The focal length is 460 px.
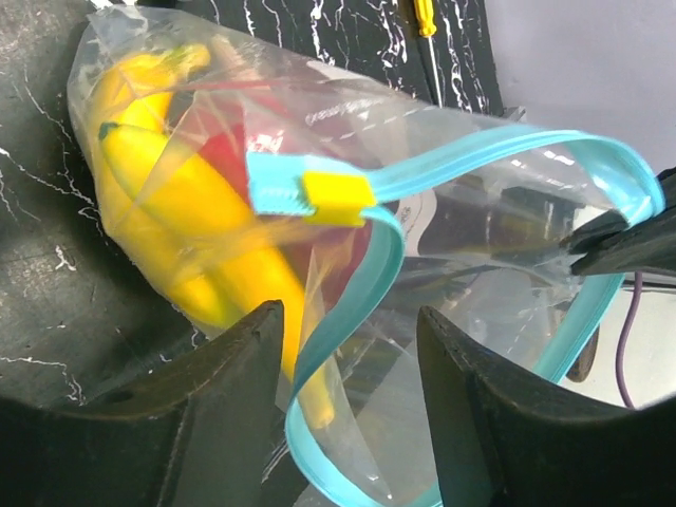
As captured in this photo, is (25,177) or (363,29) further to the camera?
(363,29)

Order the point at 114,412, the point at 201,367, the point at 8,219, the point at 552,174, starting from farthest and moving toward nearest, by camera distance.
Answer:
the point at 8,219
the point at 552,174
the point at 201,367
the point at 114,412

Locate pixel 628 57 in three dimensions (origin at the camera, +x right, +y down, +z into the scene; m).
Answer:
(0.388, -0.261, 0.589)

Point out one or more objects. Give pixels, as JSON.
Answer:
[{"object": "thin teal-blue zipper strip", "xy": [499, 144]}, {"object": "curved yellow toy banana", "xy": [180, 211]}]

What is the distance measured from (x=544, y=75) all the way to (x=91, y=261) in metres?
0.662

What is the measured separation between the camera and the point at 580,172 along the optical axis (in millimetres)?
118

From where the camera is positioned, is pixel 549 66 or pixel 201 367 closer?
pixel 201 367

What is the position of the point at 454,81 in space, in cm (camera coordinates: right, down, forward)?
(14.4, -21.1, 55.7)

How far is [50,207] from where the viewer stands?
24.4 cm

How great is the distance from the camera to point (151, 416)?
0.188 feet

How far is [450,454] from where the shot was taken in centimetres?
9.4

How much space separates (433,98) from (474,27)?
15.1 centimetres

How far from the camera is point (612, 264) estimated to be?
13.7 centimetres

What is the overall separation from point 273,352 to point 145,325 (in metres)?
0.190

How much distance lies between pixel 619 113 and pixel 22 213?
71.6 centimetres

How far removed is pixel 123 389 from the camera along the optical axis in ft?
0.262

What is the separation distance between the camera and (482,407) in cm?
7.2

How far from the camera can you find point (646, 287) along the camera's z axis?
0.721 meters
